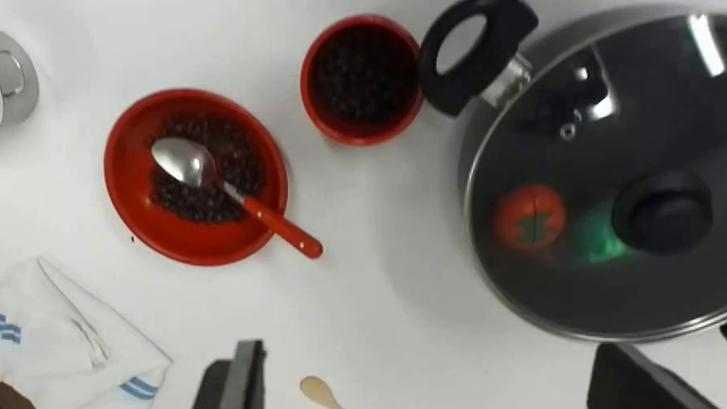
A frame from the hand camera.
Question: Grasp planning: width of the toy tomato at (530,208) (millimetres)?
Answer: 61

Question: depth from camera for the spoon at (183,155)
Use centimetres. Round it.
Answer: 54

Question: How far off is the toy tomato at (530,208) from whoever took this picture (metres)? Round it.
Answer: 0.51

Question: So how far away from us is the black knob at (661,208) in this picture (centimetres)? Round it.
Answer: 39

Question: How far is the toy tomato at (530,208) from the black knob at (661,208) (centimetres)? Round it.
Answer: 13

